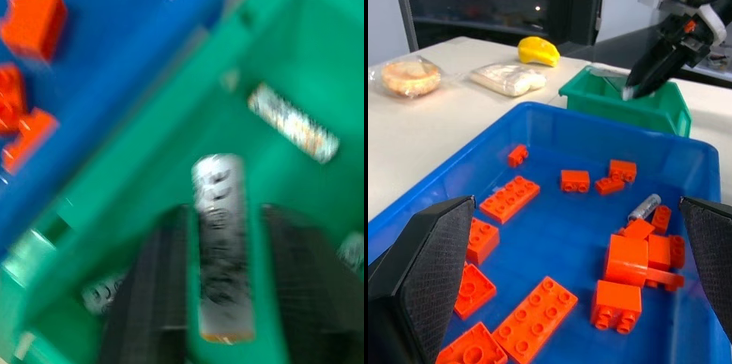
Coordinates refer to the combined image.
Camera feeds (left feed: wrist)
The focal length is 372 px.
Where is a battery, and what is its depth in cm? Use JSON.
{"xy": [219, 240], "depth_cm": 9.9}
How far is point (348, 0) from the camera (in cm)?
12.0
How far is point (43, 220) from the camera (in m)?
0.107
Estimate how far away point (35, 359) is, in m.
0.125
